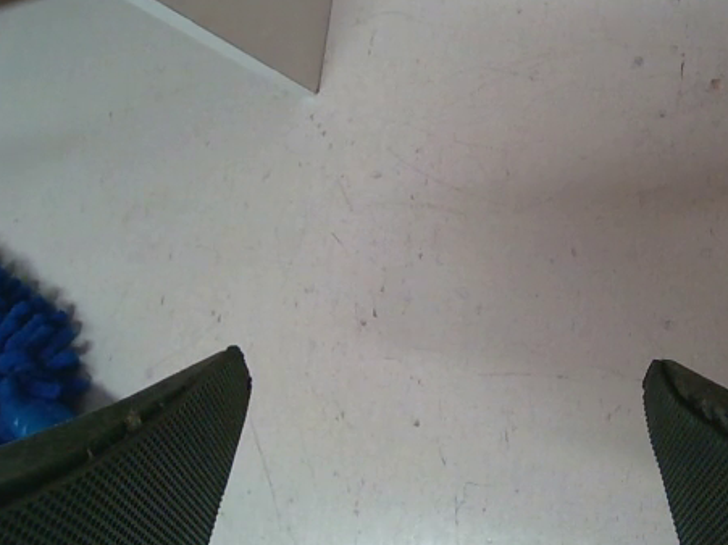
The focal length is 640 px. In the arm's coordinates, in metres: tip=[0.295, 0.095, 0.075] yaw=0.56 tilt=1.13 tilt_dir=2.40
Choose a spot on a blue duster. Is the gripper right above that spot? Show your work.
Blue duster: pixel (10, 381)
Spot straight below the gripper: (549, 383)
Error right in the picture: about -0.266 m
Error up in the picture: about 0.003 m
Picture right, in the arm's axes = (cos(yaw), sin(yaw)) = (cos(0.56), sin(0.56)) = (0.847, 0.531)
Picture up, in the arm's axes = (-sin(yaw), cos(yaw)) = (-0.531, 0.847)
Move = error right * picture right + error up * picture up = -0.266 * (0.847, 0.531) + 0.003 * (-0.531, 0.847) = (-0.227, -0.139) m
Goal = tip + move = (0.295, 0.095) + (-0.227, -0.139) = (0.068, -0.044) m
Length of the move = sqrt((-0.227)^2 + (-0.139)^2) = 0.266 m
Lined up (within 0.02 m)? 0.266 >= 0.02, so no
